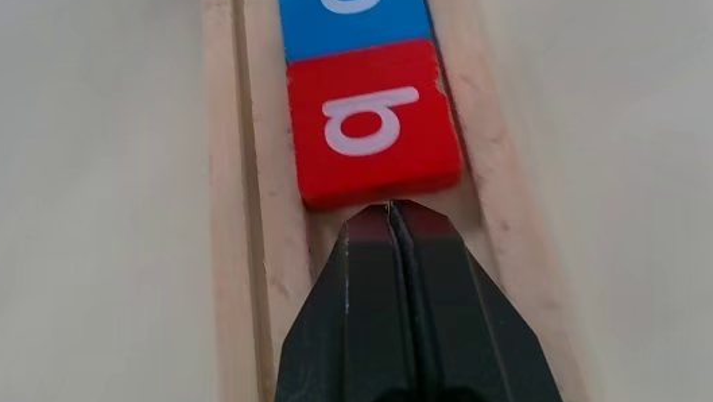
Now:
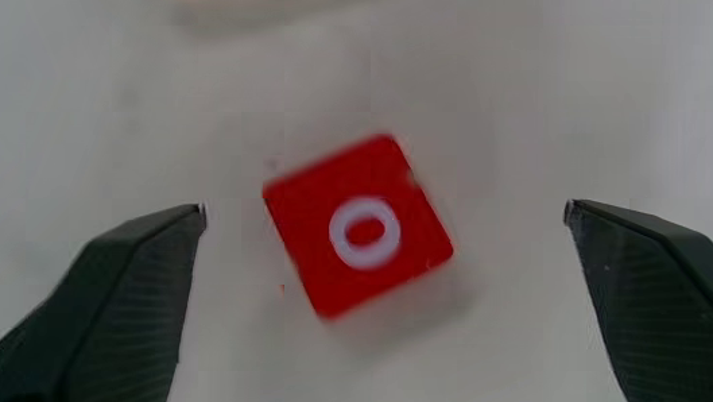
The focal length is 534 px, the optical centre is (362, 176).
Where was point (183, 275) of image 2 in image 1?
on the gripper
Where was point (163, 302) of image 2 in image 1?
on the gripper
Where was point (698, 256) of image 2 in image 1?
on the gripper
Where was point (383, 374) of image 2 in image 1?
out of view
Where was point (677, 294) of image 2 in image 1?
on the gripper
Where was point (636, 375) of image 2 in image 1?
on the gripper
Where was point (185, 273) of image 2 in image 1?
on the gripper
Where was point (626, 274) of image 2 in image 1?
on the gripper
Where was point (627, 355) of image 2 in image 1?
on the gripper
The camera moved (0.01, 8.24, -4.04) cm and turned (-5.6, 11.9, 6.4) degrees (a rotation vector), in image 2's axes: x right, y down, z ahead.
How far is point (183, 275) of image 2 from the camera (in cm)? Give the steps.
Same point in image 1: it moves with the camera, so can't triangulate
Depth by eye ≈ 9.5 cm
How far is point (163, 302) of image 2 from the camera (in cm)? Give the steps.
Same point in image 1: it moves with the camera, so can't triangulate
Depth by eye ≈ 8.2 cm
